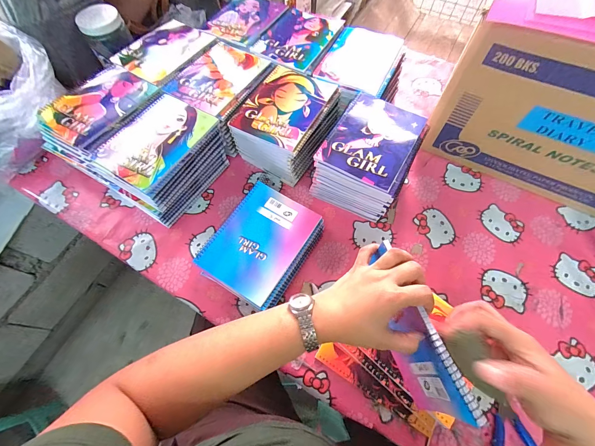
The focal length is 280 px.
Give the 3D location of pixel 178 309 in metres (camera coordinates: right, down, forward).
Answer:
(-0.527, 0.383, 1.224)

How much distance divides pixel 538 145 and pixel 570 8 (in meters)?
0.220

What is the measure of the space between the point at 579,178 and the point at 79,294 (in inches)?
60.82

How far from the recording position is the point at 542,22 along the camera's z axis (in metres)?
0.376

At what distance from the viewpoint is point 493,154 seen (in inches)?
22.60

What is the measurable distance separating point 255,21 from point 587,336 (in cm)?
95.3

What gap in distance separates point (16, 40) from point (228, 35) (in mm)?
434

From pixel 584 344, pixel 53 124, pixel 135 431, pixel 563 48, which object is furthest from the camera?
pixel 53 124

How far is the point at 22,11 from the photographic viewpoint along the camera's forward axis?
0.590m

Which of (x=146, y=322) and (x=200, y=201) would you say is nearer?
(x=200, y=201)

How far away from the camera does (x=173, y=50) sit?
0.652 meters

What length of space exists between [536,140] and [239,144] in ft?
1.876

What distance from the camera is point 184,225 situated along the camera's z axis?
0.581 metres

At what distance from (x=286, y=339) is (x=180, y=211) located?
400 mm

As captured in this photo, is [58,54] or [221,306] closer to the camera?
[221,306]

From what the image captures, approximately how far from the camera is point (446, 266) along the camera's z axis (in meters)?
0.541

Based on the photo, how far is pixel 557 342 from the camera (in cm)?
47.5

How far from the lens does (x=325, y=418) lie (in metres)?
0.612

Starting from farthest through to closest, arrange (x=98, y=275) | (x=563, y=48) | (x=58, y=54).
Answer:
1. (x=98, y=275)
2. (x=58, y=54)
3. (x=563, y=48)

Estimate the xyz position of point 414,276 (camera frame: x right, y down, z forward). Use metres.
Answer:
(0.130, 0.060, 0.308)

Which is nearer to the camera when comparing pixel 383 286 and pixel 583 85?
pixel 383 286

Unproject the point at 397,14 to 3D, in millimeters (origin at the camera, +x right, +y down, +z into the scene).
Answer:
(485, -1017, 1350)

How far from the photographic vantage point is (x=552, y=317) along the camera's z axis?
49.2 centimetres
